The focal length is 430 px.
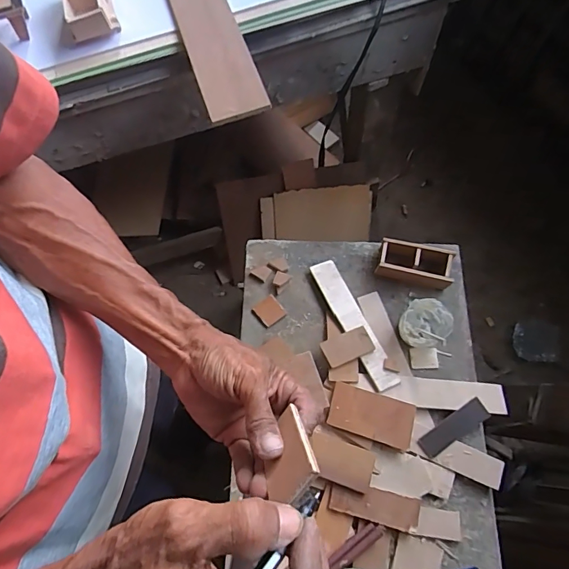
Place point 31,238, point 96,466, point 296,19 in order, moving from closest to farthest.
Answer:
point 31,238, point 96,466, point 296,19

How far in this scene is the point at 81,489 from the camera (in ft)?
1.167

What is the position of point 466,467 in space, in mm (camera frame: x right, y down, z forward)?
(240, 242, 574)

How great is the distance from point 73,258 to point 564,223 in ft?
4.915

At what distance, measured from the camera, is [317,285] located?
0.676m

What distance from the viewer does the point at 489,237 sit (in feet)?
4.503

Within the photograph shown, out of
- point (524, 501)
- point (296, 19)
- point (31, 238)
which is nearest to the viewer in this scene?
point (31, 238)

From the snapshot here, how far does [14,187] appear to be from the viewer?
0.311m

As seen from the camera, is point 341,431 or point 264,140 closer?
point 341,431

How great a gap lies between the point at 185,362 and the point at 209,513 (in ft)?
0.480

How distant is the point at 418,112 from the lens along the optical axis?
1508 mm

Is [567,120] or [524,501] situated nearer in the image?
[524,501]

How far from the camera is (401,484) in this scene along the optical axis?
571 mm

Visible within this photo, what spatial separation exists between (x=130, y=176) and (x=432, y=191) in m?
0.950

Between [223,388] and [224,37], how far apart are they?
55.1cm

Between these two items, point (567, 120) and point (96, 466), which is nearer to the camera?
point (96, 466)

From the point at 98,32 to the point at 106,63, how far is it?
4.2 centimetres

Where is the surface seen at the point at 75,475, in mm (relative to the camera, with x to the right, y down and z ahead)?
(-170, 156, 341)

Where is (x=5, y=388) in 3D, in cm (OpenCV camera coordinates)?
(-15.8, 5.9, 23.6)

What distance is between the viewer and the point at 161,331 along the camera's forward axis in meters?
0.334

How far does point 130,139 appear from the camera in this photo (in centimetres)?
78.2

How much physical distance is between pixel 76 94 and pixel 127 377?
483 mm

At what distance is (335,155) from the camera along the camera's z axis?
1497mm
